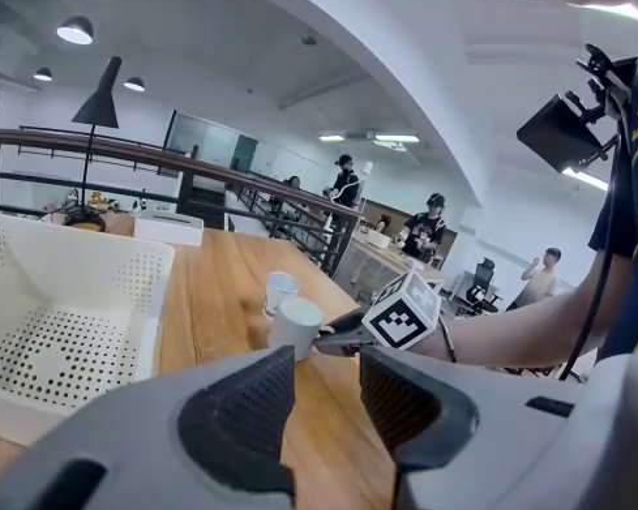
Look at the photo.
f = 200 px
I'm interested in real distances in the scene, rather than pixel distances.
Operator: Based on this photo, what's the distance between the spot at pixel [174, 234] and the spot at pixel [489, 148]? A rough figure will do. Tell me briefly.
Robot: Best guess: 4.5 m.
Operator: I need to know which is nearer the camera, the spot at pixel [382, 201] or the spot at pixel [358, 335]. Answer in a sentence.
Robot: The spot at pixel [358, 335] is nearer the lens.
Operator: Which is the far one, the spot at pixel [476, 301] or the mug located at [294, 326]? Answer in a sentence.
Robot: It would be the spot at pixel [476, 301].
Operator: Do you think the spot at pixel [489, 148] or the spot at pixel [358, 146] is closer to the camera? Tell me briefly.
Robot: the spot at pixel [489, 148]
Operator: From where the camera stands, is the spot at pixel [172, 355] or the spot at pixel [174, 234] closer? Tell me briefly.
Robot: The spot at pixel [172, 355], I think.
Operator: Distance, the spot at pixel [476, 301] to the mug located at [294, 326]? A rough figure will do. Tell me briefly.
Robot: 3.7 m
